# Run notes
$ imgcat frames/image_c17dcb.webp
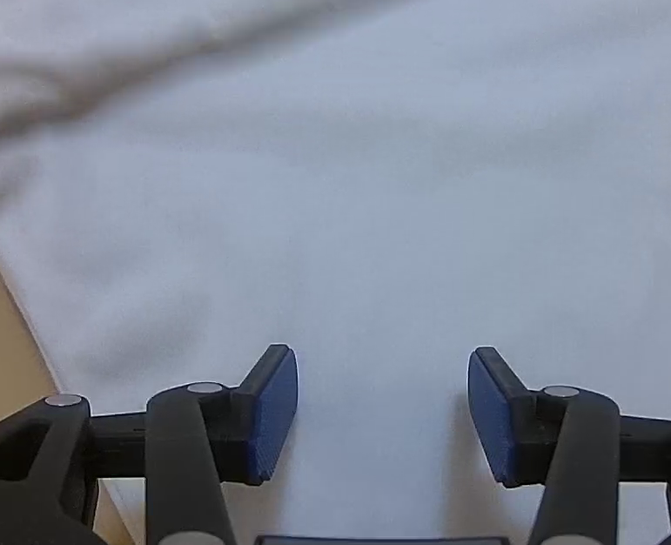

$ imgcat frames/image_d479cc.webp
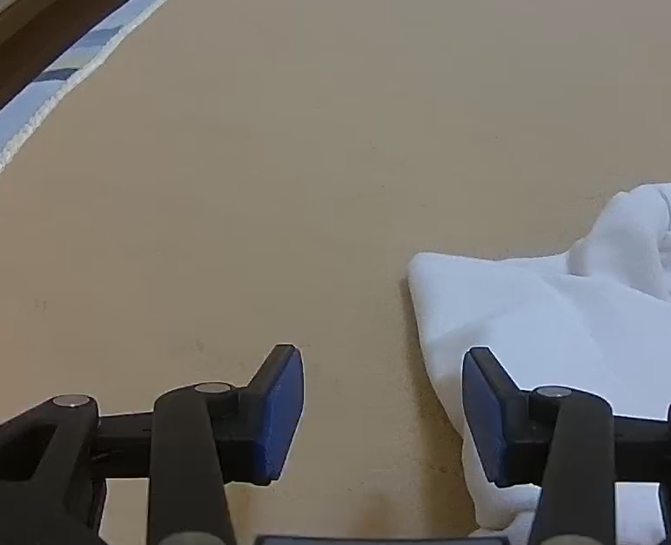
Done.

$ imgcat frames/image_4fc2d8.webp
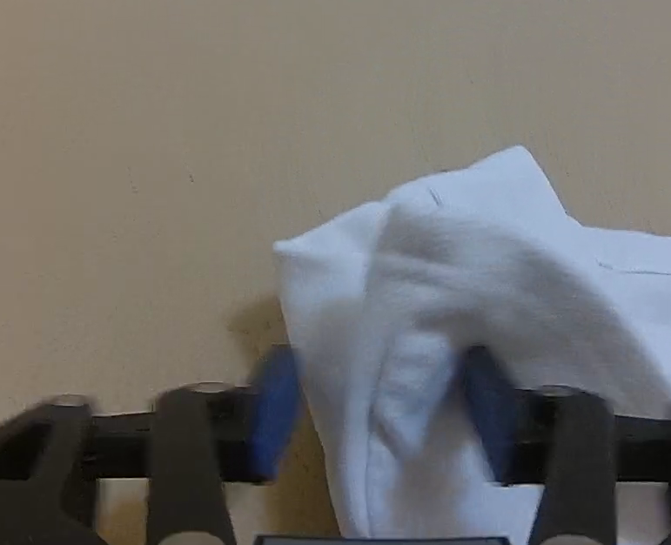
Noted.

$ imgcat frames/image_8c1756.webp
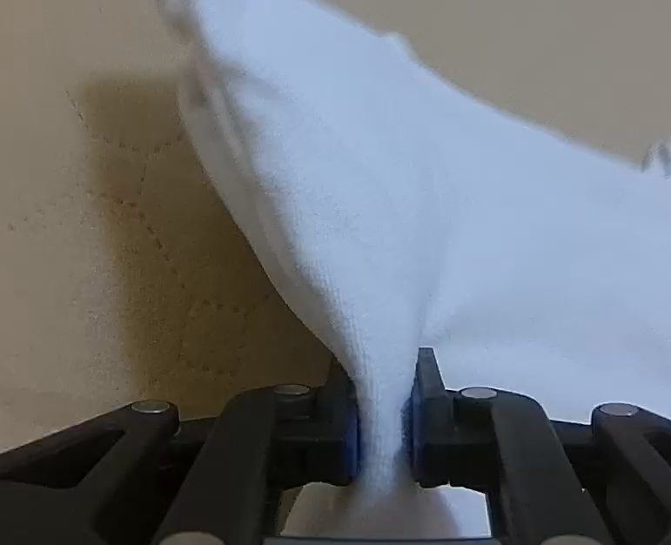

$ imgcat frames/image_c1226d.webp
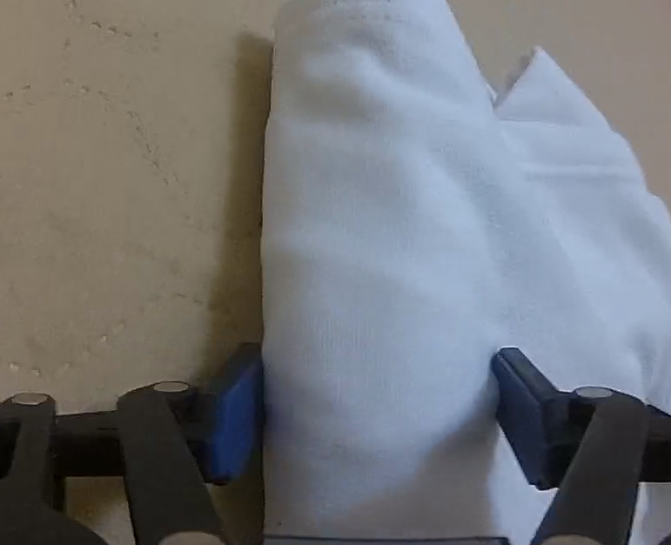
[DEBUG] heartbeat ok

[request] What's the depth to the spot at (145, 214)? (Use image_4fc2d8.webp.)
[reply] roughly 23.1 cm
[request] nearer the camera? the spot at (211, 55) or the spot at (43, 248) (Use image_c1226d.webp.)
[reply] the spot at (43, 248)
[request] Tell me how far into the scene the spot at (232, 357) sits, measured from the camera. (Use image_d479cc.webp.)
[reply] roughly 26.7 cm
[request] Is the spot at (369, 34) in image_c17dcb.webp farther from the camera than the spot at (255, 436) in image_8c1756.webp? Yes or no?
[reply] yes
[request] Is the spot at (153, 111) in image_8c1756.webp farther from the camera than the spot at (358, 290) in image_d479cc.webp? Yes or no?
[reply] no
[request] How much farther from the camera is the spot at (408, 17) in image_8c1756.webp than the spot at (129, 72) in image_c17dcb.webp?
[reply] 9.3 cm
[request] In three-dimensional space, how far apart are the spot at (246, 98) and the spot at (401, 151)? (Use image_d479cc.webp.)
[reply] roughly 10.3 cm
